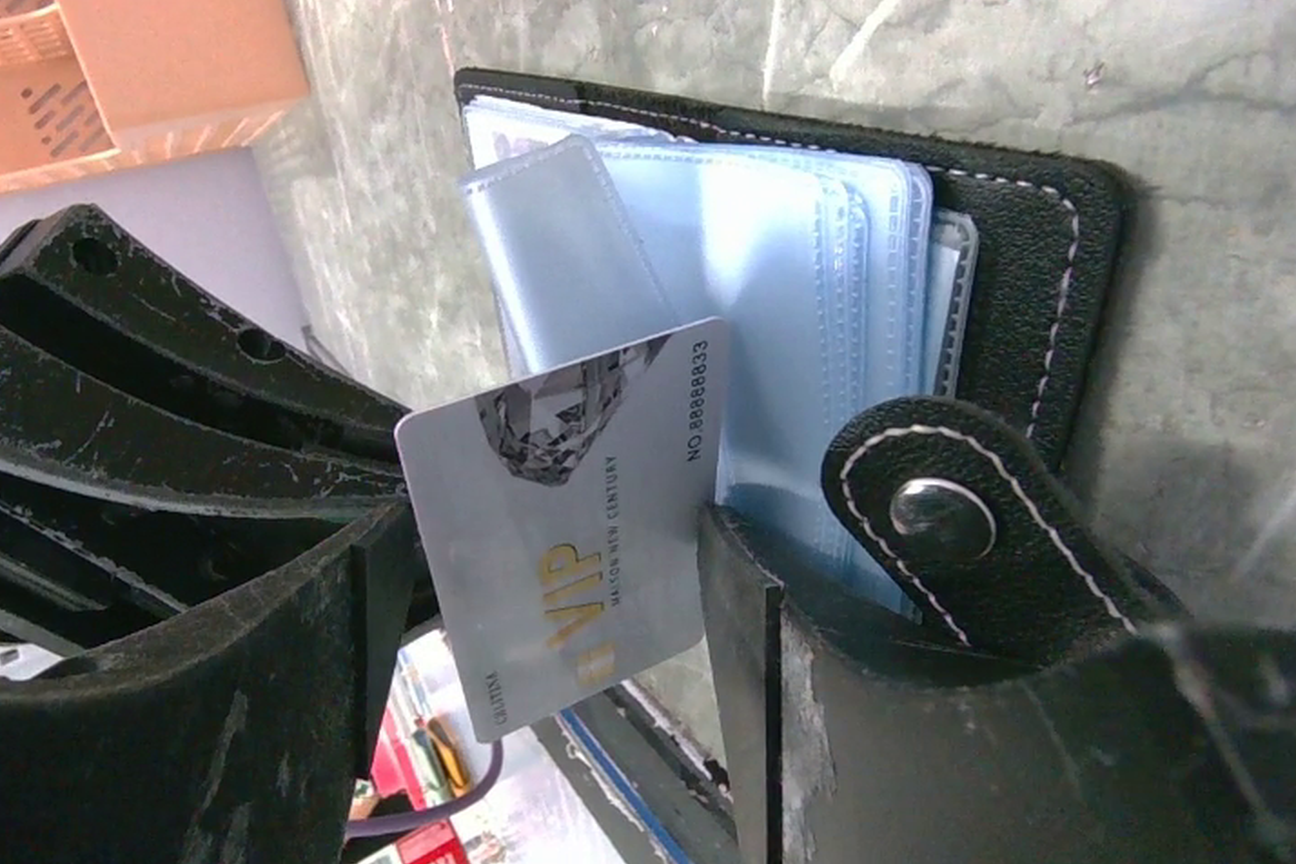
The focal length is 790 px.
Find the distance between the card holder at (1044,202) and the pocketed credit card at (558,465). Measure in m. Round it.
0.07m or so.
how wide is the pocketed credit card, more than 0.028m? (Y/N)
Y.
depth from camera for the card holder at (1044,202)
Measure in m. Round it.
About 0.08m.
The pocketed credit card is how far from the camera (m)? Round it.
The depth is 0.12m.
